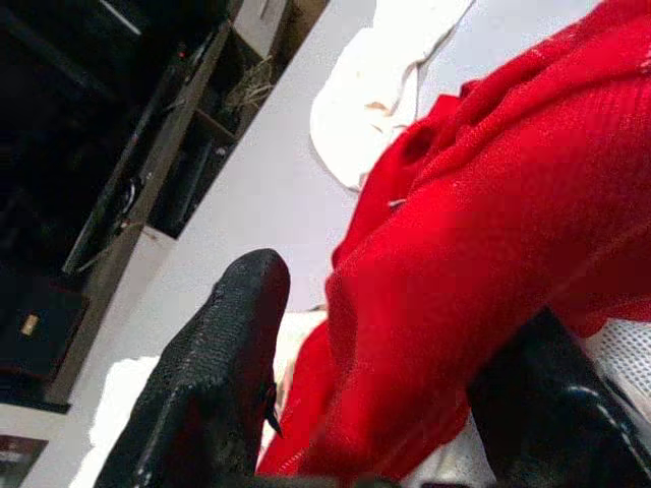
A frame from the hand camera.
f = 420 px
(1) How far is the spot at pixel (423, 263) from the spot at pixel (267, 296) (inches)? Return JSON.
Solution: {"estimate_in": 1.2}
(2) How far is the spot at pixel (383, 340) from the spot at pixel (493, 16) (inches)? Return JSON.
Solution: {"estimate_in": 16.9}
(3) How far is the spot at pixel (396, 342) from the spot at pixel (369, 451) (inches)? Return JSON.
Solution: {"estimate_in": 0.8}
